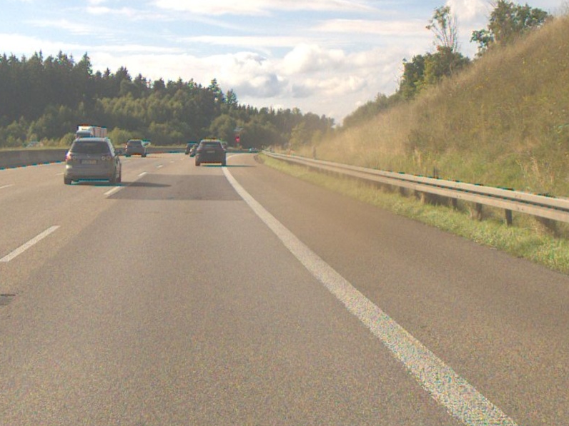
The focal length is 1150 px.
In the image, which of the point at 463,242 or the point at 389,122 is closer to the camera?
the point at 463,242

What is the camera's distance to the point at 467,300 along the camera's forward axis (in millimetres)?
11558

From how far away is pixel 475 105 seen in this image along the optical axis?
45.2 metres

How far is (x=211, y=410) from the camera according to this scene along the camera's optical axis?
21.9 ft

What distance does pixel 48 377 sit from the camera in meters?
7.44

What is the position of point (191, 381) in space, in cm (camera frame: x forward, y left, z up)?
(751, 60, -104)

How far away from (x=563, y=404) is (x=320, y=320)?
3.49 metres

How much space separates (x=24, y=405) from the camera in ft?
22.2

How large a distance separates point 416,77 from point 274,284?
190 ft

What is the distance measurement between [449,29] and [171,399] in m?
57.4

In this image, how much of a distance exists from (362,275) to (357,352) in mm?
4871

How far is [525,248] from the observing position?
16.4 meters

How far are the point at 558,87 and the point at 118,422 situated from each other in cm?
3126

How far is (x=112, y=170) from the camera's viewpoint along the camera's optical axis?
37400 mm

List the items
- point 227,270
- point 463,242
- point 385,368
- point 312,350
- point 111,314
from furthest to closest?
point 463,242 → point 227,270 → point 111,314 → point 312,350 → point 385,368

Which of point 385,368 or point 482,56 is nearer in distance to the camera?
point 385,368

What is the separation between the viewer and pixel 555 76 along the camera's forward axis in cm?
3913

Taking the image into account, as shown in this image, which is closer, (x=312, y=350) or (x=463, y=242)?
(x=312, y=350)

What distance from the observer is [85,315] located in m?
10.2

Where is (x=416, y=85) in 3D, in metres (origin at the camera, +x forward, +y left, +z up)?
(68.93, -7.84, 7.26)

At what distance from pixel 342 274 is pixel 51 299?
3.86 m

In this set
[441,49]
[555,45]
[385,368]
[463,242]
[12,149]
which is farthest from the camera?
[12,149]

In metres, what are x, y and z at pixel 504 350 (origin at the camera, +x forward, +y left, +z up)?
(8.79, -1.63, -0.97)
